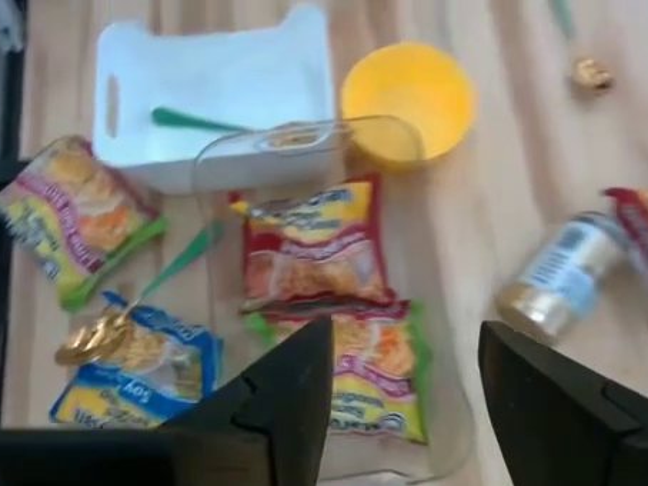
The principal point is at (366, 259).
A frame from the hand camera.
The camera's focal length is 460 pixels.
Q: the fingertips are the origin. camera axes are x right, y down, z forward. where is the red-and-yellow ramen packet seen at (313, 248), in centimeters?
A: (-5.2, -2.7, 25.5)
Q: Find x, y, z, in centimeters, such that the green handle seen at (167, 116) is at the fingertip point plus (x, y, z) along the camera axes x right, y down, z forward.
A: (-20.7, -16.0, 34.8)
